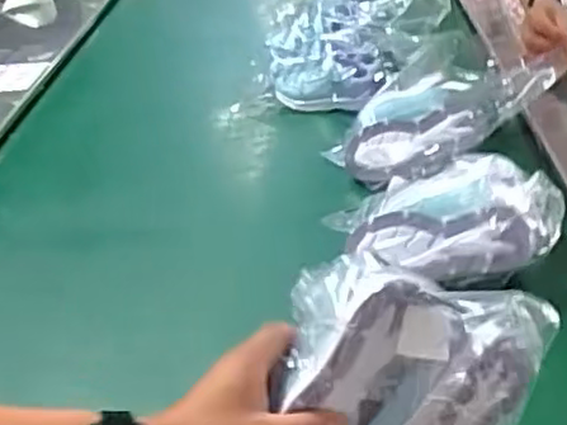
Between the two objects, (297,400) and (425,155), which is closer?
(297,400)

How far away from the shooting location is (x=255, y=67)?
1.436 metres

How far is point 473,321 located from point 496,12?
110.9 centimetres

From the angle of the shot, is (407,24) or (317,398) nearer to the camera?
(317,398)

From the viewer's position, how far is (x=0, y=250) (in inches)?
38.46

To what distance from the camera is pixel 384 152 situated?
1.016 meters

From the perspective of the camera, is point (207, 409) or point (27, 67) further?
point (27, 67)

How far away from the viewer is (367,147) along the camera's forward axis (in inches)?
40.10

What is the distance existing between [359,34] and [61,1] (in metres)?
1.046

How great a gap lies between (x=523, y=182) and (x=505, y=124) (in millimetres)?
278

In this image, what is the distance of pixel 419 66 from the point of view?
1166 mm

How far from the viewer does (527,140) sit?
1109 millimetres

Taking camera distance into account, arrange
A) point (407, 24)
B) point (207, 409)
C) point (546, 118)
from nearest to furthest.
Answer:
point (207, 409), point (546, 118), point (407, 24)

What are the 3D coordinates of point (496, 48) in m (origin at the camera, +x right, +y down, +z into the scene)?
(0.358, -0.274, 1.307)

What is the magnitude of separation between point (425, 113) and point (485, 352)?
0.532 metres

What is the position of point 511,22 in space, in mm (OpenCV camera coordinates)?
(446, -371, 1517)

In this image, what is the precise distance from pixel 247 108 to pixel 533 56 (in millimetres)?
465

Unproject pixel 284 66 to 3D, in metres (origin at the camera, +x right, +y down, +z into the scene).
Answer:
(0.003, -0.241, 1.306)

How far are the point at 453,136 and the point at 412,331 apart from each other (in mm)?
487

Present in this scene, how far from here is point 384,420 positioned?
0.562m

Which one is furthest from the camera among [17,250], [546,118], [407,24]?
[407,24]

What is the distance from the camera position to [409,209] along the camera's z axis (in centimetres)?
80.9

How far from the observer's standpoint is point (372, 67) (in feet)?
3.989
